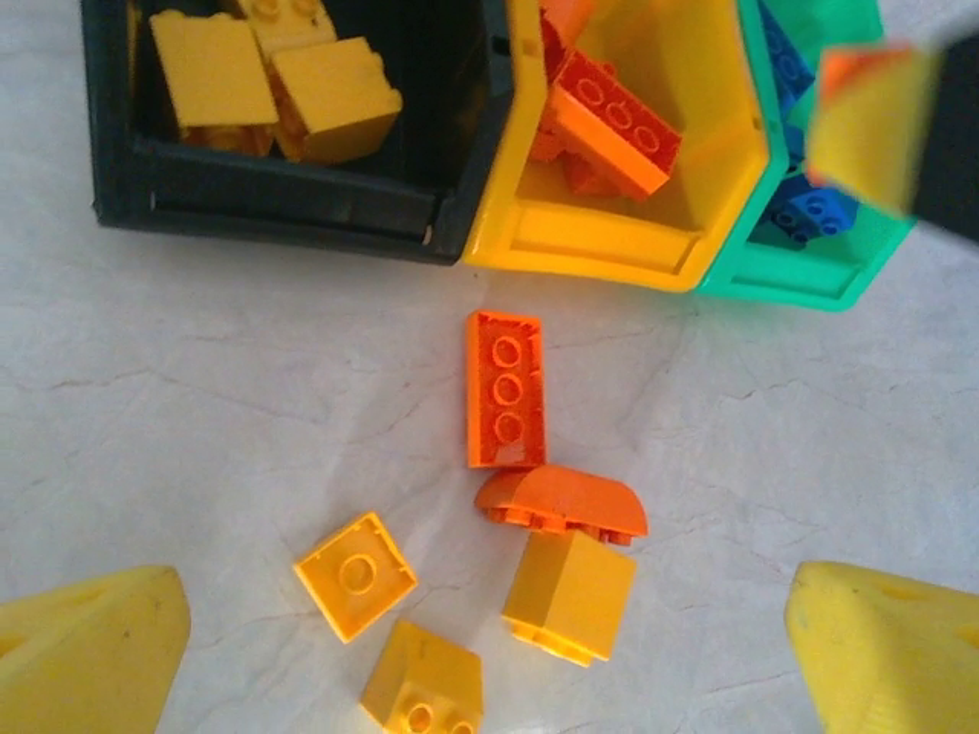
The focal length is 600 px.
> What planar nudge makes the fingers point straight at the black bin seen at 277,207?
left by 6.7 cm, then up by 3.4 cm
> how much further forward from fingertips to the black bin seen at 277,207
13.3 cm
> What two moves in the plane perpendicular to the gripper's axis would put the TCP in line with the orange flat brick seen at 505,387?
right by 1.0 cm, then down by 4.5 cm
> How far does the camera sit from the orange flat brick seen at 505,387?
25.1 cm
